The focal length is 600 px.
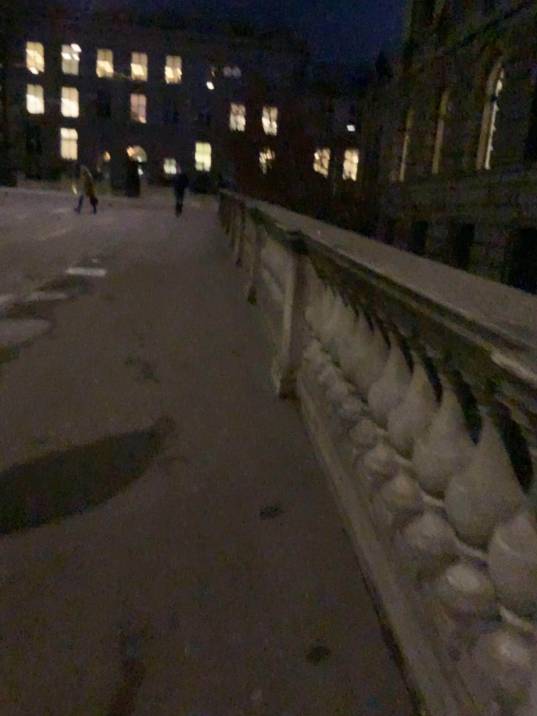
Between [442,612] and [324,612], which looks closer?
[442,612]

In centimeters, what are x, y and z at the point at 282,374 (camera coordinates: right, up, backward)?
(10, -16, -384)

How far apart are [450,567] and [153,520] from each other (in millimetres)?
1207

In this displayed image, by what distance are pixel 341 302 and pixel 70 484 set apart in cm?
152

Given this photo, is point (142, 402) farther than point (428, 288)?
Yes

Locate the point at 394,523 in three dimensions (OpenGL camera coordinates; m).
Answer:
(0.41, -0.56, -1.94)

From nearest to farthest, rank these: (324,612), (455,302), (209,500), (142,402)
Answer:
(455,302) → (324,612) → (209,500) → (142,402)

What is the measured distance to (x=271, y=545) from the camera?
7.36 ft

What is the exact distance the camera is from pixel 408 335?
1874 millimetres

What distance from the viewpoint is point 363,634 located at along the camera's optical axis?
1.79 meters

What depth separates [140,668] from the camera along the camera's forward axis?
163cm

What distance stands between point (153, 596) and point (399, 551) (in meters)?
0.80

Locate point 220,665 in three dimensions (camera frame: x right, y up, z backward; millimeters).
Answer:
(-128, -870, -1654)

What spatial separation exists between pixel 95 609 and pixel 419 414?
3.85 feet

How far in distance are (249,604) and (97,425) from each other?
1.63m

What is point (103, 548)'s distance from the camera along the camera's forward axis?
2166 mm

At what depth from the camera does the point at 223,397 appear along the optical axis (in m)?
3.76

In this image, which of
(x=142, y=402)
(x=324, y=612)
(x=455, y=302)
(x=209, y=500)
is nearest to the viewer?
(x=455, y=302)

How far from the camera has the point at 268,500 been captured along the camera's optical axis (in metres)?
2.56

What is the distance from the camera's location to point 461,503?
152 centimetres

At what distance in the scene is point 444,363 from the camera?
1616 mm

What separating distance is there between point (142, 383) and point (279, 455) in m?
1.32

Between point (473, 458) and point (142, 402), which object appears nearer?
point (473, 458)
